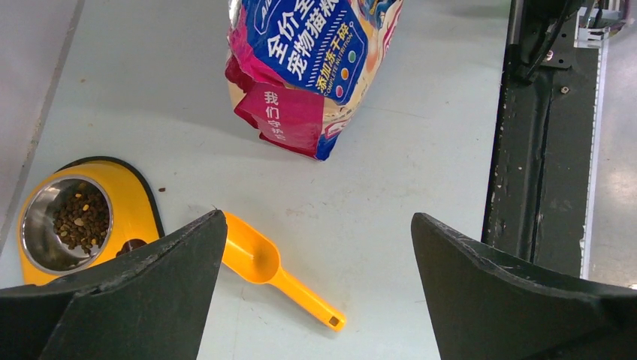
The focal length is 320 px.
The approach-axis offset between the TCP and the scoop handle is 7.7 centimeters.
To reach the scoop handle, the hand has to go left.
